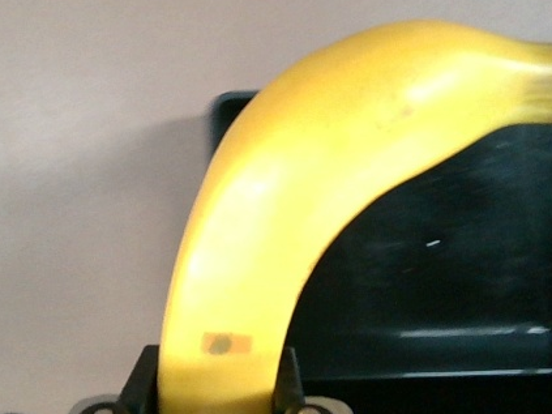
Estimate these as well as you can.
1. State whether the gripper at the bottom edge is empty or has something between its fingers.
The gripper has something between its fingers.
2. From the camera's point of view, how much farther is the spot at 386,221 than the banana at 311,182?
0.282 m
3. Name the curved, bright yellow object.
It is a banana, possibly a toy or imitation one.
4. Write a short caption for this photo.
A banana held by a gripper above a black tray on a pale surface.
